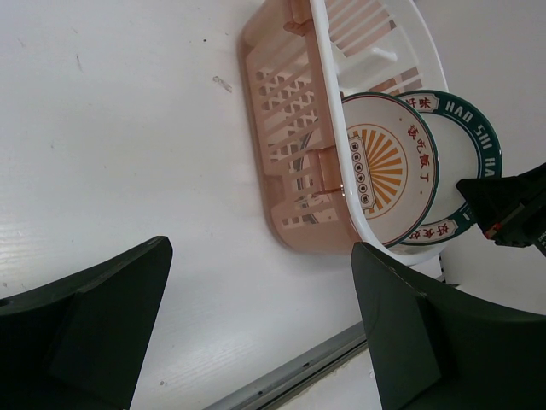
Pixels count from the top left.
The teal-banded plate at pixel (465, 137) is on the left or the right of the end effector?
right
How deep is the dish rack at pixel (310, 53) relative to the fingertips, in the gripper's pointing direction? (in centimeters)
26.0
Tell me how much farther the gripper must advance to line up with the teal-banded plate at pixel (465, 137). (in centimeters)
23.8
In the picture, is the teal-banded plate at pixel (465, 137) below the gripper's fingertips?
no
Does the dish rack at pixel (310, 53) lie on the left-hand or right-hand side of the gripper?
right
